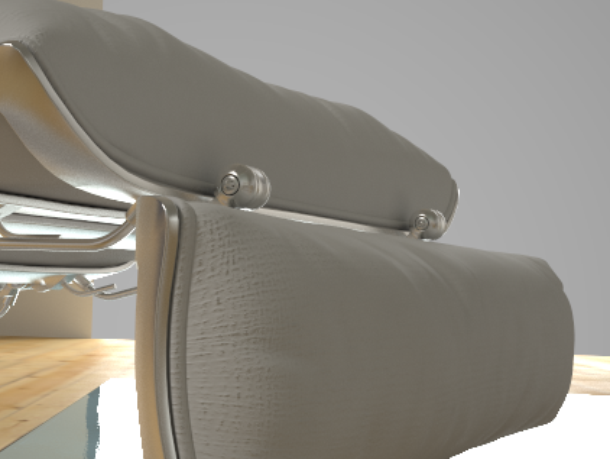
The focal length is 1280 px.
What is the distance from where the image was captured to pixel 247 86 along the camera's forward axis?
653mm

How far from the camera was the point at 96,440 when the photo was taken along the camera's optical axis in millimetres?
2170

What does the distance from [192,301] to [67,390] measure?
2830mm

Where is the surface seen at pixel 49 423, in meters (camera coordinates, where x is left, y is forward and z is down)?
(0.49, 2.41, 0.37)

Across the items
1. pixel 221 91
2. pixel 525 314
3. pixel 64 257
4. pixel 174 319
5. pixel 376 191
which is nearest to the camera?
pixel 174 319

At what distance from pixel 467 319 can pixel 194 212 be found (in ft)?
0.75

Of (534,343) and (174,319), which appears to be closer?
(174,319)

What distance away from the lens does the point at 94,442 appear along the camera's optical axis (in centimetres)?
215

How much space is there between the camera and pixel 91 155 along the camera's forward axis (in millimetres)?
486

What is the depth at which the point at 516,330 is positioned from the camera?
28.1 inches

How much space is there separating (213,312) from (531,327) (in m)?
0.35

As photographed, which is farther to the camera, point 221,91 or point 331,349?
point 221,91

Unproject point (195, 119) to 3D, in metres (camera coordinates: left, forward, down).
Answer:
(0.05, 0.57, -0.05)

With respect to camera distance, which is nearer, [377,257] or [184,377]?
[184,377]

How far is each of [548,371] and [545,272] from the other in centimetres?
11

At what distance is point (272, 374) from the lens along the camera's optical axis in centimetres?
44

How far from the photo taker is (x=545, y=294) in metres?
0.79

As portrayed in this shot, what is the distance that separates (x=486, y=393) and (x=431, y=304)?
116 mm

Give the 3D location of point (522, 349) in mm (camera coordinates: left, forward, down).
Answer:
(-120, 716, 67)

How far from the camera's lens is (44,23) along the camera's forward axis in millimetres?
475

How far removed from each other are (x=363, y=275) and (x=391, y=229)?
0.31m

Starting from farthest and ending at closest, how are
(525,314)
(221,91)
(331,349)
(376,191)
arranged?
(376,191) → (525,314) → (221,91) → (331,349)

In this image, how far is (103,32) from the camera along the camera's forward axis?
1.72ft
